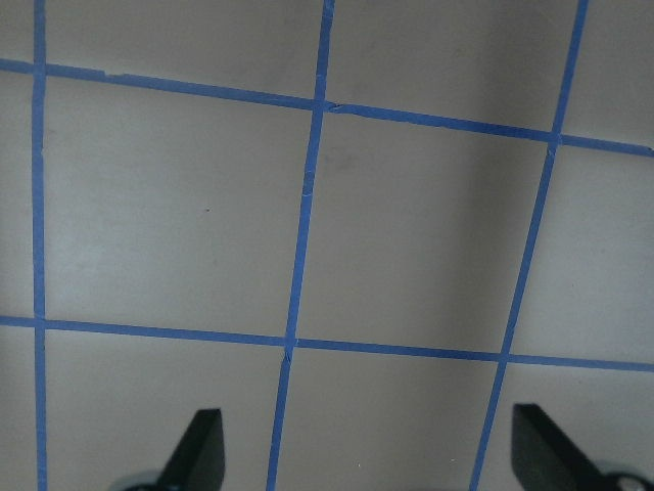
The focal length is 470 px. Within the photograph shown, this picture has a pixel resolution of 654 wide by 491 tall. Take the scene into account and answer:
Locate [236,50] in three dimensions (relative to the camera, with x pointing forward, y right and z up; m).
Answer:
(0.422, -0.082, 0.175)

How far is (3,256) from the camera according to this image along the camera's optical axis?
43.8 centimetres

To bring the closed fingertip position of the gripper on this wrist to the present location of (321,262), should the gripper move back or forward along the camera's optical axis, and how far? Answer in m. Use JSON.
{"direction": "forward", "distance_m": 0.313}

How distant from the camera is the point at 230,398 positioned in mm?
494

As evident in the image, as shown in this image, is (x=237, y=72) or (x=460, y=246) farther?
(x=460, y=246)

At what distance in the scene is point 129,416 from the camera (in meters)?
0.49

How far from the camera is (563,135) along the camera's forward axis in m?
0.47

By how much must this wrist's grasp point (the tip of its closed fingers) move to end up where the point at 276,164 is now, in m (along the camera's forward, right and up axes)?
(0.287, -0.061, 0.136)

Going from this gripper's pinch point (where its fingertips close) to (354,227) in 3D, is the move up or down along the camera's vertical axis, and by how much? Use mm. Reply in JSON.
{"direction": "up", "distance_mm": 77}

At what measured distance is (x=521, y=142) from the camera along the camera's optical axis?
468 mm

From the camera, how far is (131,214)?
0.44 meters

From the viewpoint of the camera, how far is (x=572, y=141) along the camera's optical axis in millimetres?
474

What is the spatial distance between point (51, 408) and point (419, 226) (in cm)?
41.3

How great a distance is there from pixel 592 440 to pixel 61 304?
600 mm

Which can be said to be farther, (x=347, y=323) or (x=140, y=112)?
(x=347, y=323)

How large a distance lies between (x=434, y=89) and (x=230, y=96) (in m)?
0.19

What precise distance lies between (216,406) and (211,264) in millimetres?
153

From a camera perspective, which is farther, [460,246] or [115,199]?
[460,246]

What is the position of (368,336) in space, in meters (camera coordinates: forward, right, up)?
(0.496, 0.042, -0.093)

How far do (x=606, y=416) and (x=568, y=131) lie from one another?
33.3cm

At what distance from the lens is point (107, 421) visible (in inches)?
19.10

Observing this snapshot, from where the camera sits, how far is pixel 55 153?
42.4 centimetres

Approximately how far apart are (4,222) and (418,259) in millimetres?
392

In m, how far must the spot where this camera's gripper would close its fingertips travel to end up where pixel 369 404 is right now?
0.37

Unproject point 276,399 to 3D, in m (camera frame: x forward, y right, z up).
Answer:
(0.500, -0.055, -0.160)
